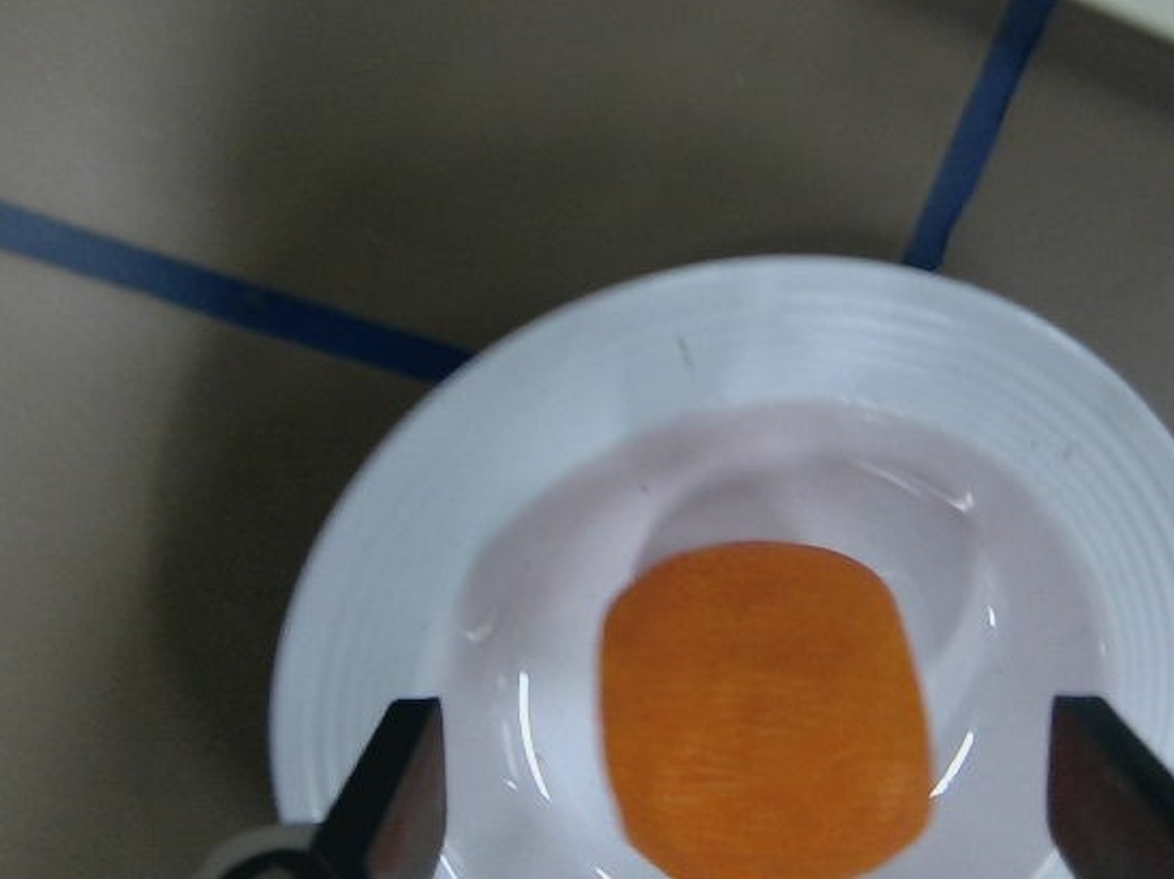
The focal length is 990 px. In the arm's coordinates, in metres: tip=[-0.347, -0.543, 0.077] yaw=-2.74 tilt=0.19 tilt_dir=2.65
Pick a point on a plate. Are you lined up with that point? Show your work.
Plate: at (879, 413)
Where the gripper would land: (705, 626)
Error right in the image ~ 0.043 m
Error up in the image ~ 0.032 m
Image right, in the arm's axes = (cos(yaw), sin(yaw)) = (cos(-2.74), sin(-2.74)) = (-0.920, -0.391)
Image up, in the arm's axes = (-sin(yaw), cos(yaw)) = (0.391, -0.920)
Move = error right * image right + error up * image up = 0.043 * (-0.920, -0.391) + 0.032 * (0.391, -0.920) = (-0.027, -0.046) m
New position = tip + move = (-0.347, -0.543) + (-0.027, -0.046) = (-0.374, -0.589) m
Length of the move = sqrt((-0.027)**2 + (-0.046)**2) = 0.053 m
Lined up (within 0.02 m)? 0.053 >= 0.02, so no
